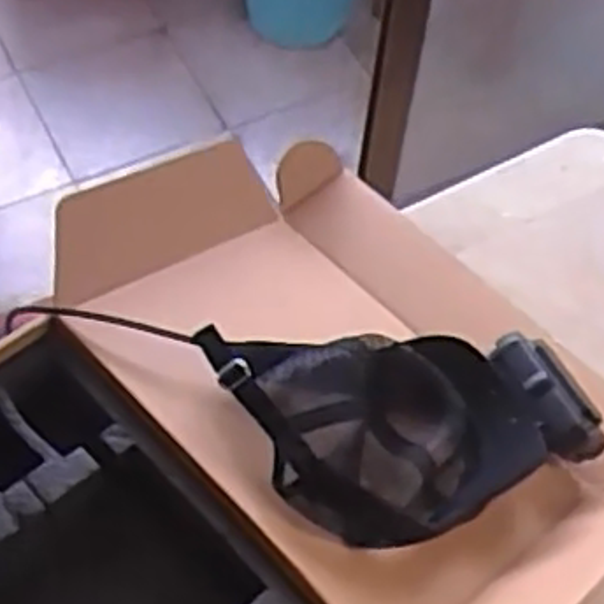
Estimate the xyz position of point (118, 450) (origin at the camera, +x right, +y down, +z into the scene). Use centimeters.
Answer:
(-12.9, 10.4, 77.2)

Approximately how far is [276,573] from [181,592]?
0.233 feet

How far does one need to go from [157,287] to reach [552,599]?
380 millimetres

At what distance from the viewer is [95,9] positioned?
76.44 inches

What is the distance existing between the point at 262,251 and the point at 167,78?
1.055 meters

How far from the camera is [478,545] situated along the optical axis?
30.21 inches

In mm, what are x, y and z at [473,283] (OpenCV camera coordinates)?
(142, -15, 939)

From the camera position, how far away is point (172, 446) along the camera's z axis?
0.766m

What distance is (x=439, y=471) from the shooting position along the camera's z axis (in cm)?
80.3

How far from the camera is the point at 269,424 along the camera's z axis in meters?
0.758

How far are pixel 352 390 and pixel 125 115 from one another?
3.867 feet

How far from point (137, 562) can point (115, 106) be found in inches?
49.45

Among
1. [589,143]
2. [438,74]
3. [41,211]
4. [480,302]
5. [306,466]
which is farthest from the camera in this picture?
[41,211]

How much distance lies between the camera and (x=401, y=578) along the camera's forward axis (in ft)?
2.476

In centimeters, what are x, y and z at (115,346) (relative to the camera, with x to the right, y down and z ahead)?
(-13.5, 3.2, 79.4)

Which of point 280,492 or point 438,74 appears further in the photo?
point 438,74

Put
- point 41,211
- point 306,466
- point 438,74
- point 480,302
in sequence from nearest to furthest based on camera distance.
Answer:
1. point 306,466
2. point 480,302
3. point 438,74
4. point 41,211

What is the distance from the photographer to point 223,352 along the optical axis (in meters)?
0.775

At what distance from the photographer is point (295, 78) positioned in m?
1.909

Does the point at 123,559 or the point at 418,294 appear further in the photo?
the point at 418,294

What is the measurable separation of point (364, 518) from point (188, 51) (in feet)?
4.427

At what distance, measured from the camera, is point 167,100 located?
1893 mm
